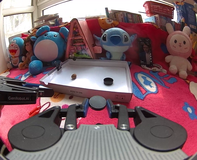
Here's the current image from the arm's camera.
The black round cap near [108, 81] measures 3.2 cm across.
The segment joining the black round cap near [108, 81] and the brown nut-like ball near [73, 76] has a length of 13.0 cm.
